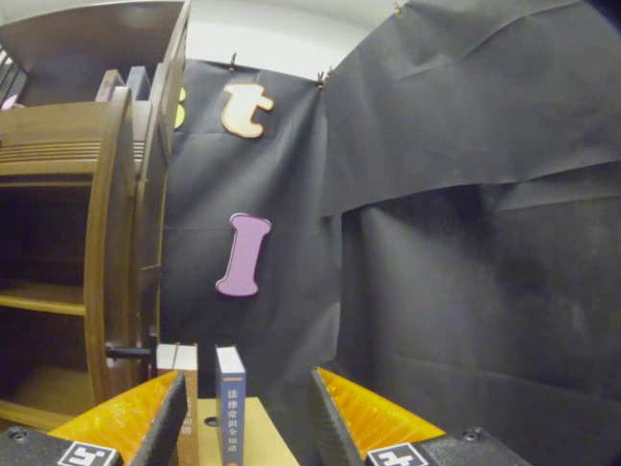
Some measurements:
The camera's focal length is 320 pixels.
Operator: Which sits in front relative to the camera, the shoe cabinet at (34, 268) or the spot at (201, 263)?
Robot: The shoe cabinet at (34, 268)
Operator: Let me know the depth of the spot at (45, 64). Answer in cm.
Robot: ~56.7 centimeters
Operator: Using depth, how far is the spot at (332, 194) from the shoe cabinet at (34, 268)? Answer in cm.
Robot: ~98.4 centimeters
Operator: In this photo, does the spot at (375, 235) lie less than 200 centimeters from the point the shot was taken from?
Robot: Yes
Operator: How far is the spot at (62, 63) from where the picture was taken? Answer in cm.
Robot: ~59.6 centimeters
